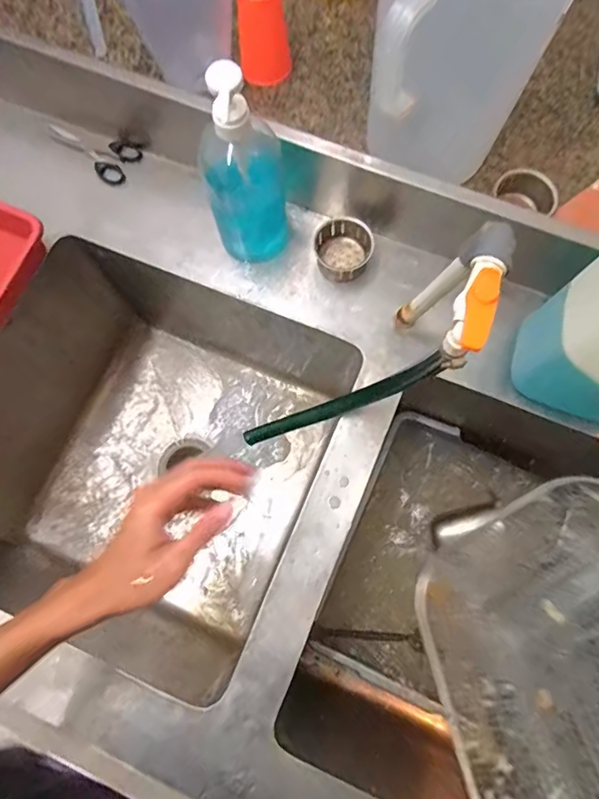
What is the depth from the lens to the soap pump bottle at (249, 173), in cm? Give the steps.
Edges: (228, 59), (249, 263)
Physical span across the line of sight ≈ 22.6 cm
Span in the image = sqrt((249 - 228)^2 + (263 - 59)^2) = 205 px
Focal length ≈ 480 px
Depth = focal length * physical span / span in the image = 480 * 22.6 / 205 = 52.9 cm
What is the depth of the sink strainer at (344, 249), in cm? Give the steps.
Edges: (344, 217), (344, 283)
Physical span across the line of sight ≈ 8.6 cm
Span in the image = 283 - 217 = 66 px
Depth = focal length * physical span / span in the image = 480 * 8.6 / 66 = 62.5 cm
